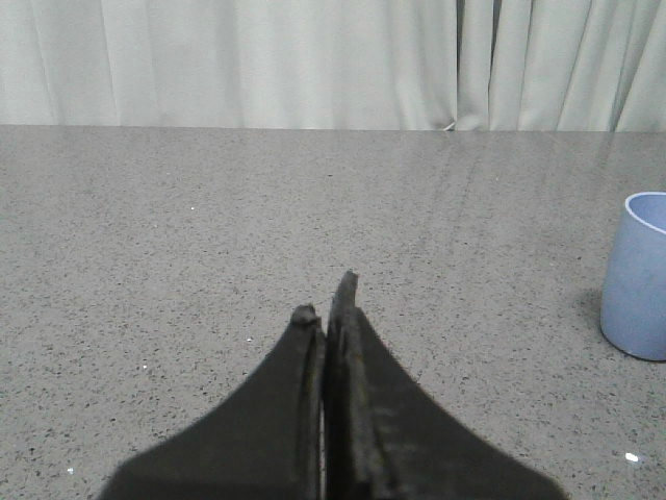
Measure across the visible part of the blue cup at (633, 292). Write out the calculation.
Actual span ≈ 11.6 cm
Endpoints: (633, 195), (633, 355)
Span in the image = 355 − 195 = 160 px
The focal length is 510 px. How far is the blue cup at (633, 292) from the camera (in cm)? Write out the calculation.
Distance from the camera = focal length × actual span / span in the image = 510 × 11.6 / 160 = 37.0 cm
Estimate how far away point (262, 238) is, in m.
0.503
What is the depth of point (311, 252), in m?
0.484
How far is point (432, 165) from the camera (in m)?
0.698
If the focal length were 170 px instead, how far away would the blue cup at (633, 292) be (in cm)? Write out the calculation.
Distance from the camera = focal length × actual span / span in the image = 170 × 11.6 / 160 = 12.3 cm
